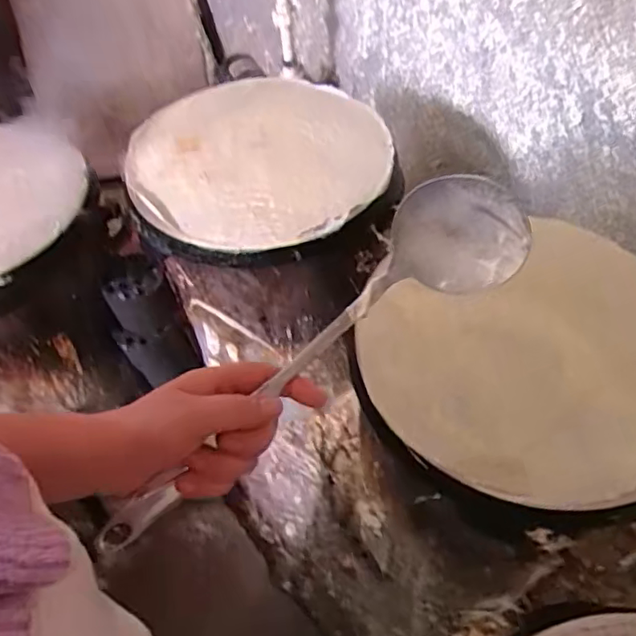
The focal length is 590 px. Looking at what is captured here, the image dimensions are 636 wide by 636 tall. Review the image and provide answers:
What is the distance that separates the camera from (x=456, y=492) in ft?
1.852

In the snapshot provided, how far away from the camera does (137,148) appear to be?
881 mm

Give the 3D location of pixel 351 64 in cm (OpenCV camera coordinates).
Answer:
(7.5, -57.0, 131.9)

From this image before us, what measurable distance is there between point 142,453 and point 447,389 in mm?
328

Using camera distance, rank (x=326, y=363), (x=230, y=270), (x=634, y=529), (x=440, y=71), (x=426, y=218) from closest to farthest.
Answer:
(x=426, y=218)
(x=634, y=529)
(x=230, y=270)
(x=326, y=363)
(x=440, y=71)

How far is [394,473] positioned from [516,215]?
1.262 feet

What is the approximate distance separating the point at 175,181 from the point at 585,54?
659 mm

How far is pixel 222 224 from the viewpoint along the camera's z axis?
0.772 meters

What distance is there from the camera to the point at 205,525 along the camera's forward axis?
1417 millimetres

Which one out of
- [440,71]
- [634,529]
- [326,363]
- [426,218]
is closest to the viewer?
[426,218]

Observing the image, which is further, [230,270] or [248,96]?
[248,96]

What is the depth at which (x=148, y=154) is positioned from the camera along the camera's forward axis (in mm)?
875

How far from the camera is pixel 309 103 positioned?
2.985ft

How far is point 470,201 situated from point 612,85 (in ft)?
2.163

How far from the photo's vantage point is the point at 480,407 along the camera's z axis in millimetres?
576

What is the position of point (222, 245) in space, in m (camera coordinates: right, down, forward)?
(-0.120, -0.092, 0.753)

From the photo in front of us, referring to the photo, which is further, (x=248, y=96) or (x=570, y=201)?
(x=570, y=201)

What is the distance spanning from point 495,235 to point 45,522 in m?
0.329

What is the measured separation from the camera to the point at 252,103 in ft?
3.022

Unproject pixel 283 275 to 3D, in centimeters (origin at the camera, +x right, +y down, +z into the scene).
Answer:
(-4.6, -5.8, 80.8)

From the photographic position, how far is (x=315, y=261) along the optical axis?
0.791m

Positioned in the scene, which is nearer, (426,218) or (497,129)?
(426,218)

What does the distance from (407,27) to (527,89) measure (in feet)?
0.952
